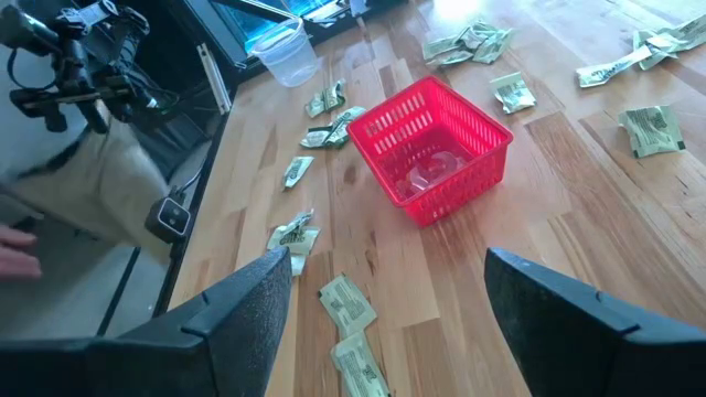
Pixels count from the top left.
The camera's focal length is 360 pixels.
Quick one: depth of the green packet at column 651, row 125? In mm, please.
296 mm

Which way should you move, and how far in each direction, so you point directly at the green packet at column 651, row 125? In mm, please.
233 mm to the right, 10 mm up

Distance from the jaw tips to the red basket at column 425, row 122 along the approach axis? In mm, please.
335 mm

Tell me which way, left or right, the TCP should go for the red basket.
right

